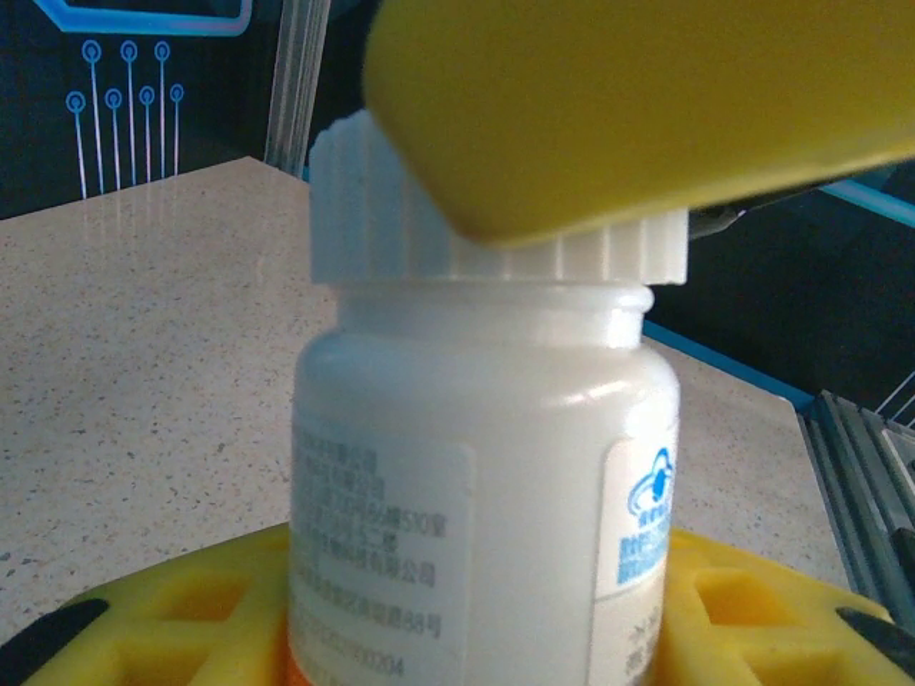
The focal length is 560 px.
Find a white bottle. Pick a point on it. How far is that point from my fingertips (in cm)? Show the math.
Where the fingertips would meet: at (465, 546), depth ≈ 9.3 cm
White bottle: at (483, 415), depth ≈ 5.2 cm
Forward = object depth - fingertip depth = 5.2 - 9.3 = -4.1 cm
Right of the fingertips ≈ 0.1 cm
Down from the fingertips ≈ -2.7 cm
Distance = √(forward² + right² + down²) = √((-4.1)² + 0.1² + (-2.7)²) = 4.9 cm
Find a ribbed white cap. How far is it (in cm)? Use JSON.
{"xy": [379, 229], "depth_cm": 5.6}
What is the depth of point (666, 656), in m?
0.063
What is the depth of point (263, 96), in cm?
67.8
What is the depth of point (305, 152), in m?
0.737
